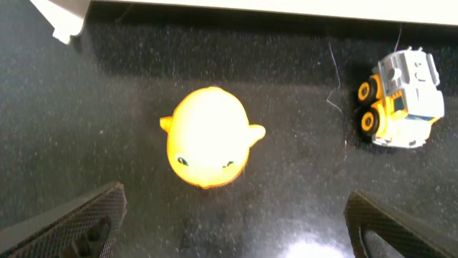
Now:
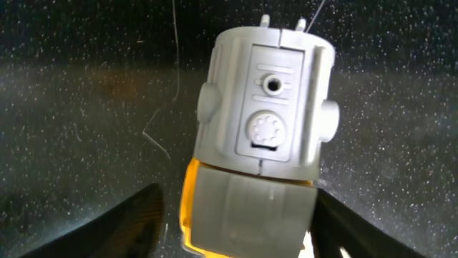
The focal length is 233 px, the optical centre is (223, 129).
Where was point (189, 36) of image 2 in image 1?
[341, 62]
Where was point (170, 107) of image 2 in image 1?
[337, 90]
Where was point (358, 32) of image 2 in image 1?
hidden
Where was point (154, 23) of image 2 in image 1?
[323, 56]
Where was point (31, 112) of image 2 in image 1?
[270, 90]
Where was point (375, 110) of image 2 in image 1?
hidden
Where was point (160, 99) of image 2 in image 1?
[332, 87]
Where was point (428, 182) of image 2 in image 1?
out of view
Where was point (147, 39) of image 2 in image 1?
[321, 62]
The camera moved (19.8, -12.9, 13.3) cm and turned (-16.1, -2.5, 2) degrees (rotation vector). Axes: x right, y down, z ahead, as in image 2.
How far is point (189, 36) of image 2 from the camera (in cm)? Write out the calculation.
In image 1: (341, 62)
Lens distortion: small
Without the rotation = (341, 62) rotated by (16.1, 2.5, -2) degrees = (368, -26)
Shift in x = 368 - 189 = 179 px
Pixels from centre = 368 - 223 = 145 px
Depth = (focal length · move right - pixels from centre · move ahead) / shift = (233 · 19.8 - 145 · 13.3) / 179 = (4613.4 - 1928.5) / 179 = 2684.9 / 179 = 15.0 cm
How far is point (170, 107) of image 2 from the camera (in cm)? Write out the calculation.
In image 1: (337, 90)
Lens distortion: small
Without the rotation = (337, 90) rotated by (16.1, 2.5, -2) degrees = (359, 11)
Shift in x = 359 - 170 = 189 px
Pixels from centre = 359 - 223 = 136 px
Depth = (focal length · move right - pixels from centre · move ahead) / shift = (233 · 19.8 - 136 · 13.3) / 189 = (4613.4 - 1808.8) / 189 = 2804.6 / 189 = 14.8 cm
